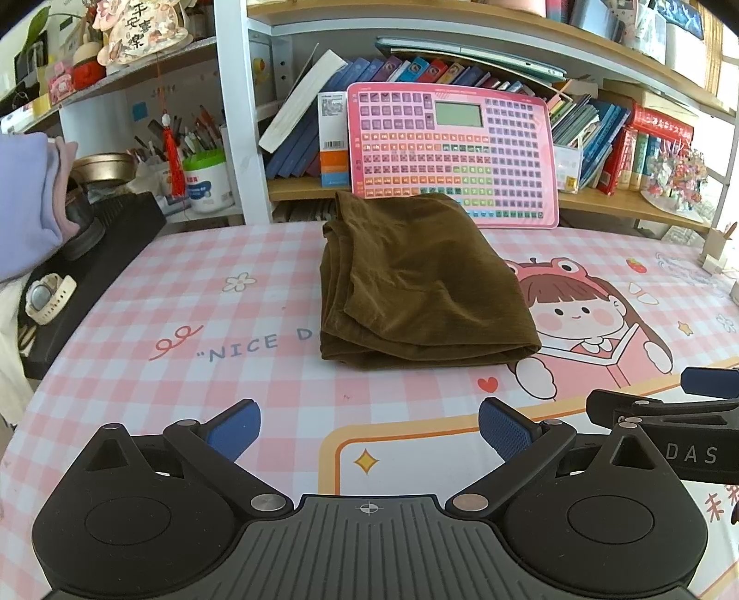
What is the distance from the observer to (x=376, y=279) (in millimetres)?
267

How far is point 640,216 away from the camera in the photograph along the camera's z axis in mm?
472

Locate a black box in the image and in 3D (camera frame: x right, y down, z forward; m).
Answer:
(88, 277), at (-0.359, -0.052, 0.328)

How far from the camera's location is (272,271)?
0.38 metres

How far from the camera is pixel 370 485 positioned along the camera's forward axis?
0.629 ft

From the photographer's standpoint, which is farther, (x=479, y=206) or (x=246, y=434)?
(x=479, y=206)

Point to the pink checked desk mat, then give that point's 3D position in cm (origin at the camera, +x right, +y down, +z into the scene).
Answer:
[185, 296], at (-20.7, -2.5, 34.6)

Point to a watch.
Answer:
[46, 296]

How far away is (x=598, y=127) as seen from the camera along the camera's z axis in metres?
0.44

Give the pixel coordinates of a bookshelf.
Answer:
(624, 208)

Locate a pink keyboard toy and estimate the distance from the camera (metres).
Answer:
(451, 153), 0.421 metres

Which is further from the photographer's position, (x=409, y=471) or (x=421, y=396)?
(x=421, y=396)

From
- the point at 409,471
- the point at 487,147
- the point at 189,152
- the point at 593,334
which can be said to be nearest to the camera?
the point at 409,471

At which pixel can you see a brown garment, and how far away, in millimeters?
(425, 286), 278 millimeters

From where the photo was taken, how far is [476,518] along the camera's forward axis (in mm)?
55

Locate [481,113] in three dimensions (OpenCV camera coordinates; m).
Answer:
(0.158, -0.290, 0.409)

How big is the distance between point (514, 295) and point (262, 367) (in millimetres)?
209

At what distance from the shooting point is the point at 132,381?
25.1 cm

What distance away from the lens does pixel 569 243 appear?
0.43 metres

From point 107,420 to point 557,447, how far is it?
307 mm

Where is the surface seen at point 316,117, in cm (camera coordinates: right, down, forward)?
(-7.9, -29.3, 43.8)

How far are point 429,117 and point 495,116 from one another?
10.1cm

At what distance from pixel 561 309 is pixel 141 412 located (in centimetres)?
40.1
